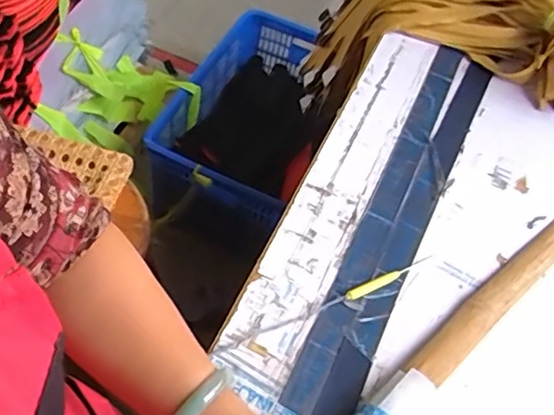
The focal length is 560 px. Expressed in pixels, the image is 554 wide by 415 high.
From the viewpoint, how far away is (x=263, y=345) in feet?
2.03

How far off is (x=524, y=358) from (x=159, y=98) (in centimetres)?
111.1

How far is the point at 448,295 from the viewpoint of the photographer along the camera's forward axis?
0.70 meters

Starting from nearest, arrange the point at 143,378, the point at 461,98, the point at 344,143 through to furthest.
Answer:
the point at 143,378
the point at 344,143
the point at 461,98

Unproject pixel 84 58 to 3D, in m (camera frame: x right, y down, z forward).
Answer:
(-0.526, -0.401, 1.480)

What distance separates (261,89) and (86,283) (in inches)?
57.73

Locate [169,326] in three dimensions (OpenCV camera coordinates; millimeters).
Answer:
(-76, 83, 377)

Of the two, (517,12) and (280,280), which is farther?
(517,12)

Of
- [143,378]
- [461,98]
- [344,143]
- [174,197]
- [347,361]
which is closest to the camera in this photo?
[143,378]

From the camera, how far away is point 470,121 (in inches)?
34.90

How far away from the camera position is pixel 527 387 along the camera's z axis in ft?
2.13

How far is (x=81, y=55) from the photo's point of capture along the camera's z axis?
4.834ft

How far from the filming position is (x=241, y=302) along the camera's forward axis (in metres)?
0.64

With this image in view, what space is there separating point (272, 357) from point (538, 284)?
353mm

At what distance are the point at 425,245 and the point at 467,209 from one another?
0.09 metres

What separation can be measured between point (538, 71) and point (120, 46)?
112.3 centimetres

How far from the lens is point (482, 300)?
691 millimetres

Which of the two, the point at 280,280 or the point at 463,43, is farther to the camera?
the point at 463,43

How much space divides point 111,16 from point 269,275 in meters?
1.29

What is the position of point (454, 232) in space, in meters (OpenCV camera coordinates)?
(0.225, 0.035, 0.762)

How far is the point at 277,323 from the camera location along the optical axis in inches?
25.13

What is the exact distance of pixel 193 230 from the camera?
1.51 meters

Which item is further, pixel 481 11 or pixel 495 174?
pixel 481 11
